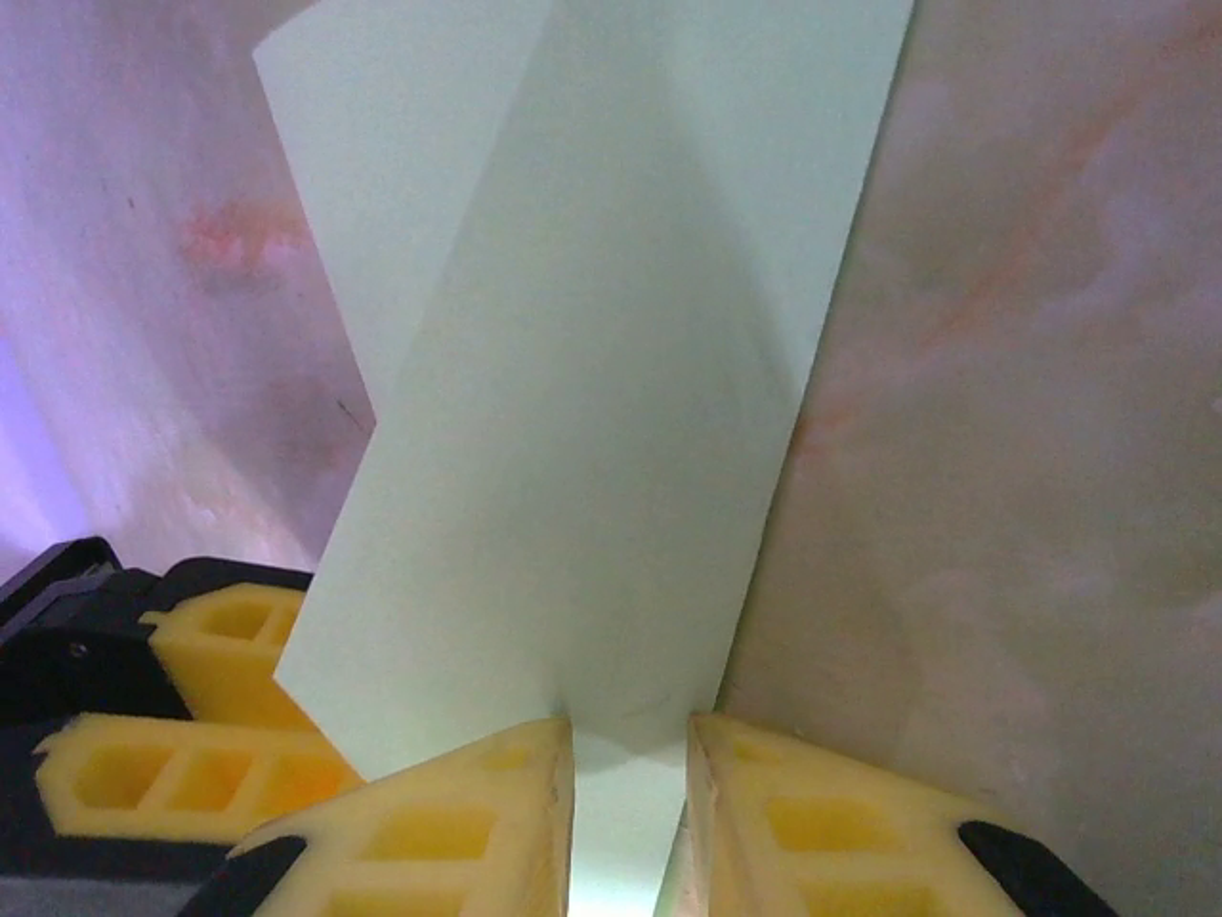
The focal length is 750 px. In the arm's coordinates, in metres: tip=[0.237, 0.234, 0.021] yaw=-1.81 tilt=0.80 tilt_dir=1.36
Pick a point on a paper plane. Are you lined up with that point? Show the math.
Paper plane: at (573, 383)
Spot straight below the gripper: (654, 732)
Gap right in the image ≈ -0.012 m
Gap up in the image ≈ 0.044 m
Image right, in the arm's axes = (cos(yaw), sin(yaw)) = (cos(-1.81), sin(-1.81)) = (-0.237, -0.972)
Image up, in the arm's axes = (-sin(yaw), cos(yaw)) = (0.972, -0.237)
Move = gap right × image right + gap up × image up = -0.012 × (-0.237, -0.972) + 0.044 × (0.972, -0.237) = (0.046, 0.001) m
Target = tip + move = (0.237, 0.234) + (0.046, 0.001) = (0.283, 0.235) m
Length of the move = √(0.046² + 0.001²) = 0.046 m
Lined up (within 0.02 m)? 0.046 ≥ 0.02, so no
